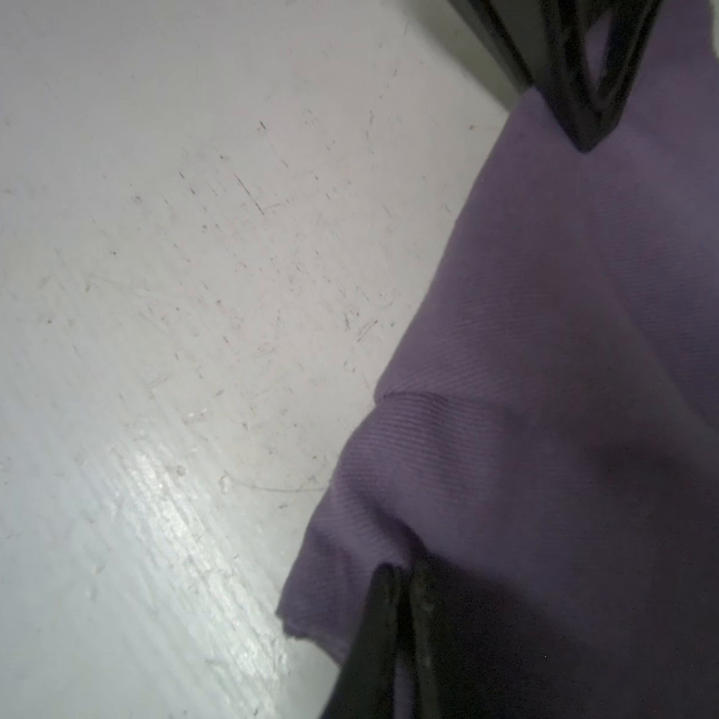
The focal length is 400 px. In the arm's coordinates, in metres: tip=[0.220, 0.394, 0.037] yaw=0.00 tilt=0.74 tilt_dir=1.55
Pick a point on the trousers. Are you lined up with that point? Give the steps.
Trousers: at (703, 373)
Where the gripper would land, going straight down: (405, 586)
Gap right in the picture ≈ 0.094 m
Gap up in the picture ≈ 0.053 m
Picture right, in the arm's axes = (cos(yaw), sin(yaw)) = (cos(0.00), sin(0.00)) = (1.000, 0.000)
Picture up, in the arm's axes = (-sin(yaw), cos(yaw)) = (0.000, 1.000)
Move = gap right · picture right + gap up · picture up = 0.094 · (1.000, 0.000) + 0.053 · (0.000, 1.000) = (0.094, 0.053) m
Target = tip + move = (0.220, 0.394) + (0.094, 0.053) = (0.314, 0.447) m
Distance to move = √(0.094² + 0.053²) = 0.108 m
Lined up (within 0.02 m)? 0.108 ≥ 0.02, so no
